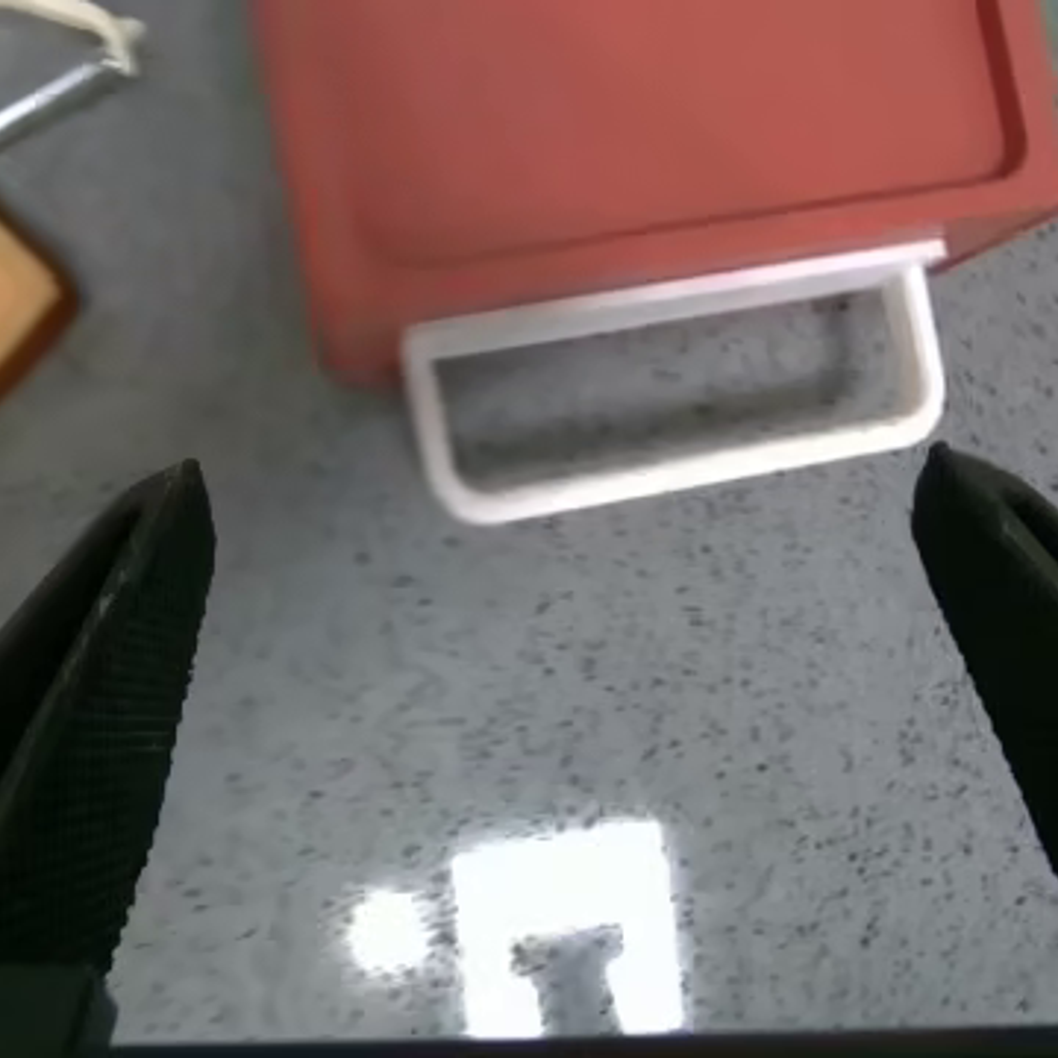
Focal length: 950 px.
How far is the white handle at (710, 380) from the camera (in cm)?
26.7
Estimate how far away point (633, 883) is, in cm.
29.7
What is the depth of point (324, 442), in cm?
29.3
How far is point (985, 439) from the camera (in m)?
0.315
